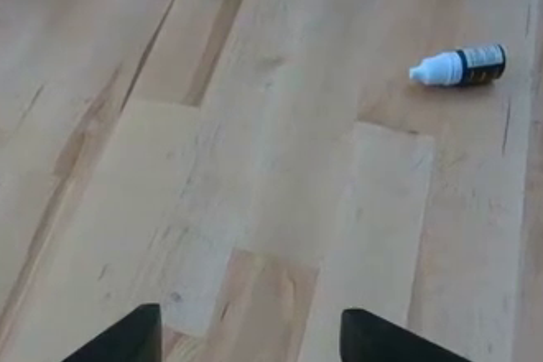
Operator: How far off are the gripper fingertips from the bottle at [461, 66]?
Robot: Estimated at 24.3 centimetres.
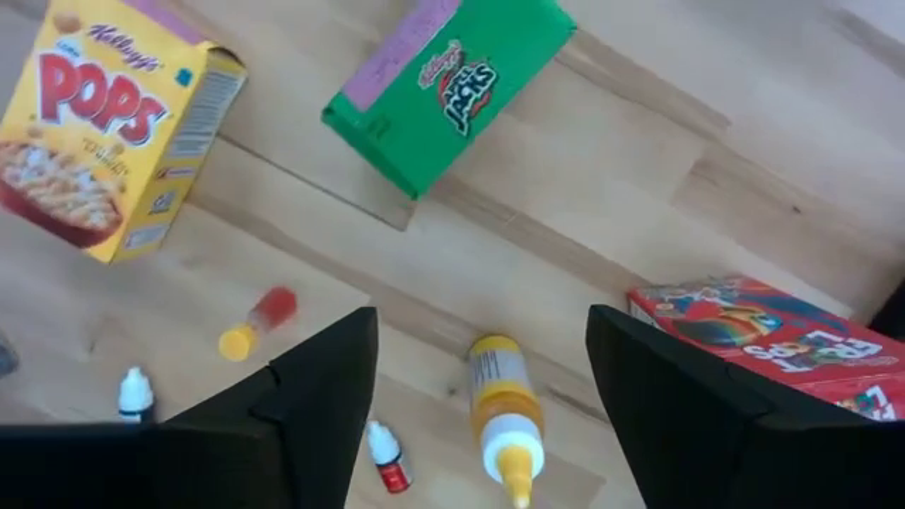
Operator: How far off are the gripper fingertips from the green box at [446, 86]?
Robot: Estimated at 7.5 centimetres.
